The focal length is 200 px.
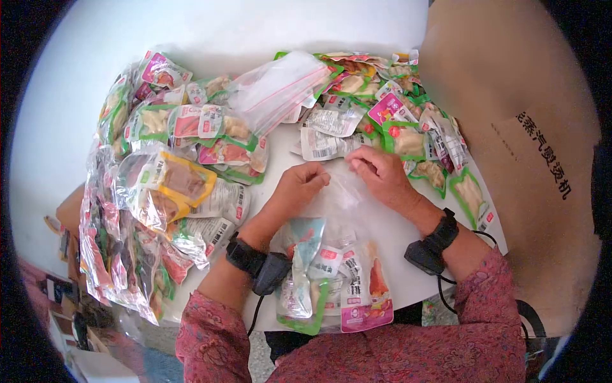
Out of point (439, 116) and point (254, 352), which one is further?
point (254, 352)

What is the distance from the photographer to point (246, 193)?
1.121ft

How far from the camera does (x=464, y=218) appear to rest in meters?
0.29

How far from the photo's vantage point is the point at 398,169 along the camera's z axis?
258mm

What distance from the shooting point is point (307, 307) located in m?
0.23

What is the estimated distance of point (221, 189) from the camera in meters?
0.31

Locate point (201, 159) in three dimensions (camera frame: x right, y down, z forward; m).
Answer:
(-0.196, -0.059, 0.317)

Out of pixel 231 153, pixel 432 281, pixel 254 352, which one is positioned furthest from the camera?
pixel 254 352

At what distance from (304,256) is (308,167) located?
0.13m

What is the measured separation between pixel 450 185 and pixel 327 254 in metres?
0.28

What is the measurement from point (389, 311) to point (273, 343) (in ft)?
1.09

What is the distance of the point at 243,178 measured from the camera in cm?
35.7

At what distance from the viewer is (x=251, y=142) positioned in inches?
13.80

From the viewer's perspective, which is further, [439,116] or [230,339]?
[439,116]

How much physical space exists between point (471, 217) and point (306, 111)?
418mm

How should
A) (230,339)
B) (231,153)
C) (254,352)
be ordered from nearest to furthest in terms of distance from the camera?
(230,339) < (231,153) < (254,352)

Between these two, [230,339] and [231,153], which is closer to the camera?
[230,339]

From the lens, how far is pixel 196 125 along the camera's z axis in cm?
30.1

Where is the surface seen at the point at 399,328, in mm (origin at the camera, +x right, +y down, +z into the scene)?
(166, 251, 265)

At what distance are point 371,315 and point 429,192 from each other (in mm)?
239

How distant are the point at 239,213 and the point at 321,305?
7.70 inches

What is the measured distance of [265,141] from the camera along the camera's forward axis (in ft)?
1.24

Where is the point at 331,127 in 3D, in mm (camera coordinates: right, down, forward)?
(46, -127, 377)
